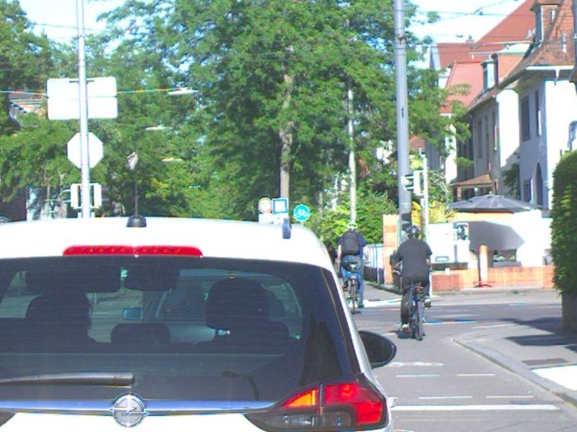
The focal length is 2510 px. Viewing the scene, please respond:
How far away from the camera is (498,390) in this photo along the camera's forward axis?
2525 centimetres

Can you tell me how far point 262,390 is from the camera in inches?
302

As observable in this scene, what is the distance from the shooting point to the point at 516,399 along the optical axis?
23934 millimetres

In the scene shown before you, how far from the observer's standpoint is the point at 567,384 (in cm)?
2585
